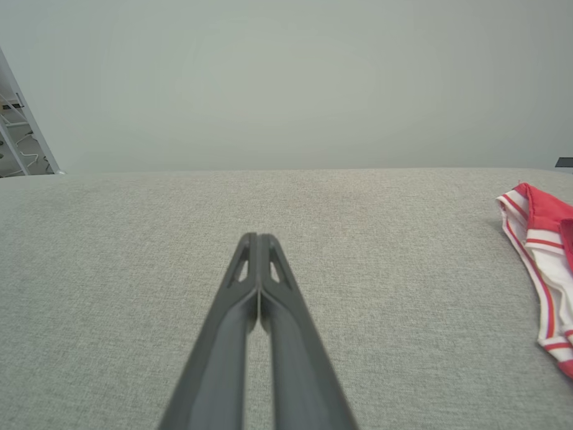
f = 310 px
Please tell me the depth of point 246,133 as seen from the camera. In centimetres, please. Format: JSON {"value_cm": 62.6}
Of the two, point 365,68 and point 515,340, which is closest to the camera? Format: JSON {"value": "point 515,340"}
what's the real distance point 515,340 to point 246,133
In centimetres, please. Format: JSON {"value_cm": 53.4}
